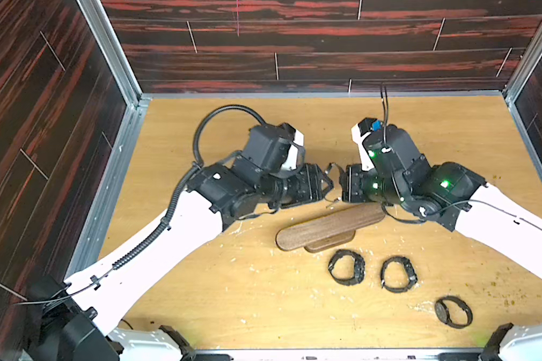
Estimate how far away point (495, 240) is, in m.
0.490
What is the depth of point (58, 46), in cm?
89.5
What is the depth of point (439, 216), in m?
0.520
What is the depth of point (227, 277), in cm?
88.7
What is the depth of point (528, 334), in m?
0.596
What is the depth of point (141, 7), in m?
1.008
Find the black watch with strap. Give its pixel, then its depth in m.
(413, 278), 0.838 m
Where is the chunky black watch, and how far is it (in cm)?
(359, 273), 84.0 cm
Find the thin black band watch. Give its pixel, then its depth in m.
(442, 312), 0.808 m
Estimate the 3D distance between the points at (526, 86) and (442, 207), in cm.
87.7
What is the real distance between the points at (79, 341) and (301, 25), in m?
0.852
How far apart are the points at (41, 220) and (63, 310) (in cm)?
47.5
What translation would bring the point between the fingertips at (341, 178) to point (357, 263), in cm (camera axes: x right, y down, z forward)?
4.2, 19.3, 8.0
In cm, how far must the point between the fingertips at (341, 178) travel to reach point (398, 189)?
21.4
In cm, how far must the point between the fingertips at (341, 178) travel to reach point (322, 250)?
22.8
